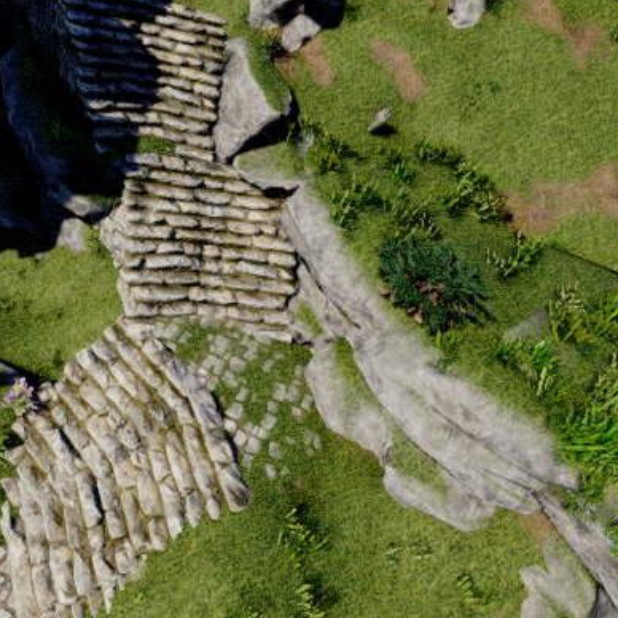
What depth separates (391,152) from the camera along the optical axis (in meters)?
12.9

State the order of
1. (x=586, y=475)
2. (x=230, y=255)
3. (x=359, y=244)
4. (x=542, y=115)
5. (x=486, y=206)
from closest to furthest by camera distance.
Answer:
(x=586, y=475) < (x=359, y=244) < (x=230, y=255) < (x=486, y=206) < (x=542, y=115)

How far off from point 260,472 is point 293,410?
4.96 feet

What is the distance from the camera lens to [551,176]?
44.2 ft

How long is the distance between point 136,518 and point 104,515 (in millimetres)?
603

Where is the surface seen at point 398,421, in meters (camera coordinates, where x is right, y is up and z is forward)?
(1.48, -1.85, 9.25)

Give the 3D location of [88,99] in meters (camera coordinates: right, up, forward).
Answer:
(-4.79, 4.55, 10.14)

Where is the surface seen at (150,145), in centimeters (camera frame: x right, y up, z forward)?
(-364, 376, 1099)

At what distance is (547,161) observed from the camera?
13.5 meters

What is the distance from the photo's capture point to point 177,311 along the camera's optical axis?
10506 mm

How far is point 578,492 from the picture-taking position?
7.88 meters

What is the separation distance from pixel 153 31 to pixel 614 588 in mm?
13549

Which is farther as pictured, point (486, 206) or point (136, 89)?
point (486, 206)

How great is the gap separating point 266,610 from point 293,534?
1.16m

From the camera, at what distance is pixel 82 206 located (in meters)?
10.3

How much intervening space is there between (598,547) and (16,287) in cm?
1173

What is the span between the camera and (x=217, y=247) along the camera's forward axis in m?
11.3

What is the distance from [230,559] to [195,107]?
31.1 feet

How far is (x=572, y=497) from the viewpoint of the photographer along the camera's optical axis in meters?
8.30

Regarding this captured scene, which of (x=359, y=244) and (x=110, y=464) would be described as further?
(x=359, y=244)

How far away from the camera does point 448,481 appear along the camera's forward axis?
9394 mm

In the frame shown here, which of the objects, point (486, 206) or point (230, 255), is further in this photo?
point (486, 206)

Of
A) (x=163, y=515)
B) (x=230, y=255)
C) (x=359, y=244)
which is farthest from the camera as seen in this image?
(x=230, y=255)
